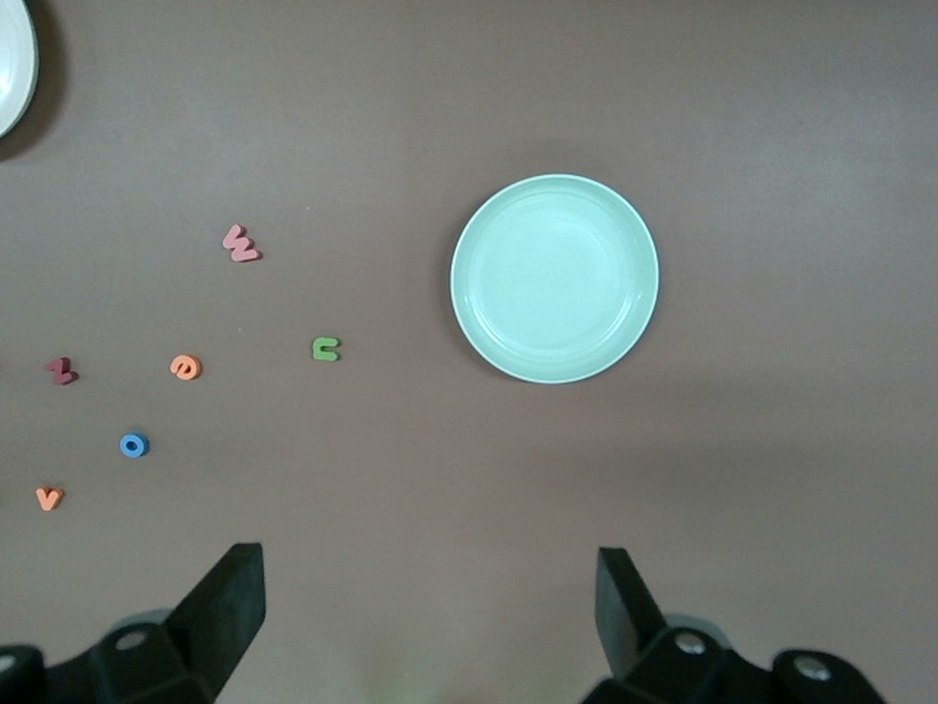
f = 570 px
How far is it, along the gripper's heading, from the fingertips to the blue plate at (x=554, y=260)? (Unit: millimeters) 404mm.
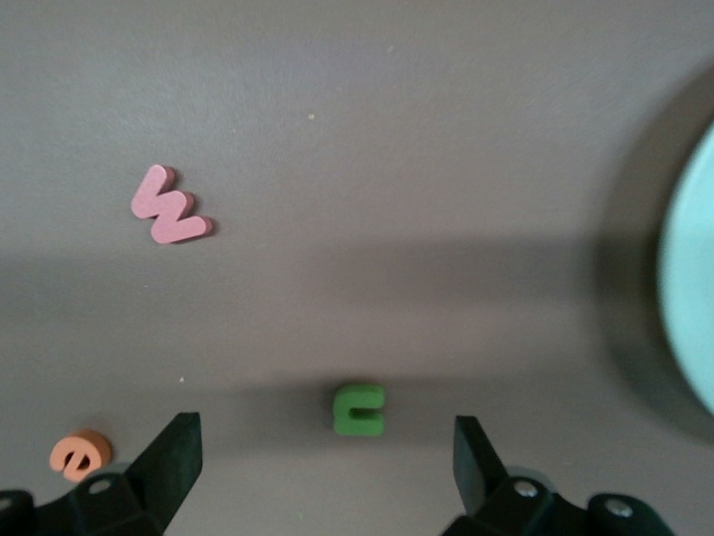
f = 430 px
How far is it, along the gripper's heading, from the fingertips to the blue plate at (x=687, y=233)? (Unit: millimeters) 21mm.
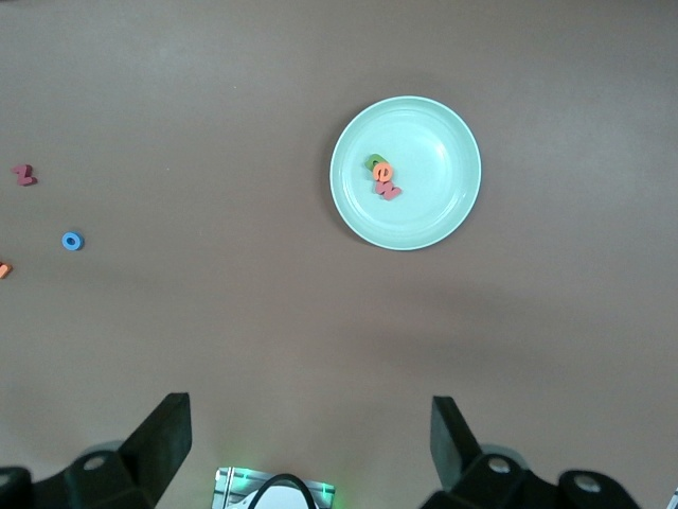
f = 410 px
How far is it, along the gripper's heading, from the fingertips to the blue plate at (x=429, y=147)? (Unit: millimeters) 400mm.
